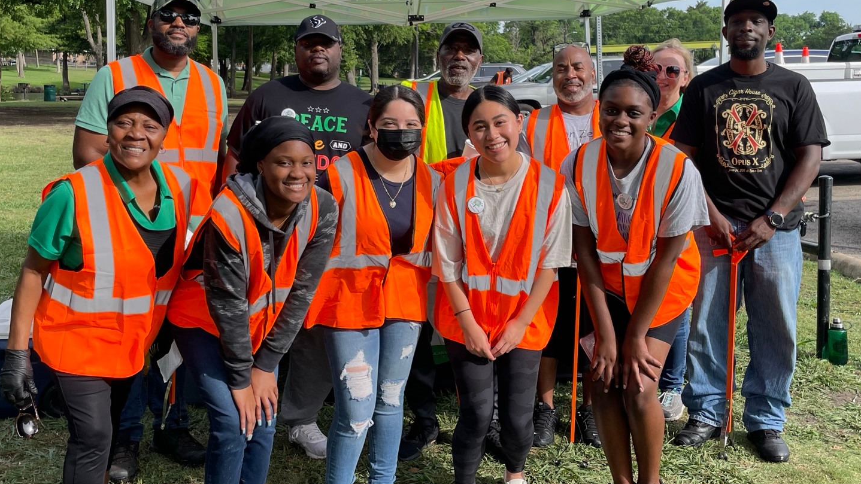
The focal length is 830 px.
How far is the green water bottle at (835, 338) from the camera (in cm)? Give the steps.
Edge pixels: (837, 317), (837, 364)
Actual size: about 27.5 cm
Apparent size = 364 - 317 = 47 px
Depth = focal length * actual size / apparent size = 830 * 27.5 / 47 = 485.6 cm
